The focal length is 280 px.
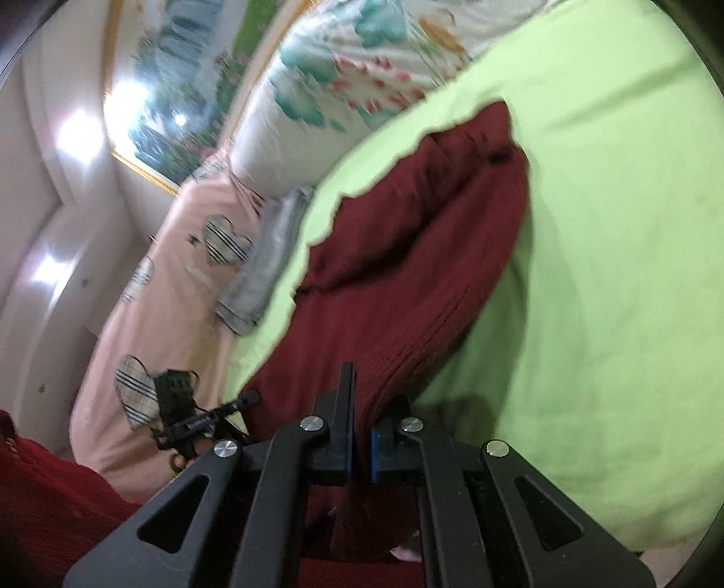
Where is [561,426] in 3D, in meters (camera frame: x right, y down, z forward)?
(0.090, 0.057, 0.089)

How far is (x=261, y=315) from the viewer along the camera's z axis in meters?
0.729

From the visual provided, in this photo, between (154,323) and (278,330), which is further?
(154,323)

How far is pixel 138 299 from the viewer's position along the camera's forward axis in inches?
25.07

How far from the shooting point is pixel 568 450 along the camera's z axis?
80mm

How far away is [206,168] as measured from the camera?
95.2 cm

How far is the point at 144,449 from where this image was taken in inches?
19.78

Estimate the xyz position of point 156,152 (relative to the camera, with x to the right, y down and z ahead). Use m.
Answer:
(-1.227, -0.885, 1.185)

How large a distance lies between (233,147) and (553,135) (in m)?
1.025

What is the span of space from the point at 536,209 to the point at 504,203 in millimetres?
27

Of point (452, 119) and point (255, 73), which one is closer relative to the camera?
point (452, 119)

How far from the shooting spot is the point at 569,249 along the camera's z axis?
0.411 feet

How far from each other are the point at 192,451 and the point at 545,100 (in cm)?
63.4

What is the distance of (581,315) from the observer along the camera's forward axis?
105mm

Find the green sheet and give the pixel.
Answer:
(610,294)

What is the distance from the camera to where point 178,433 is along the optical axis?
0.287 meters

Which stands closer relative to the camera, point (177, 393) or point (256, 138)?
point (177, 393)

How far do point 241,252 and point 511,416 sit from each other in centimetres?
99.3
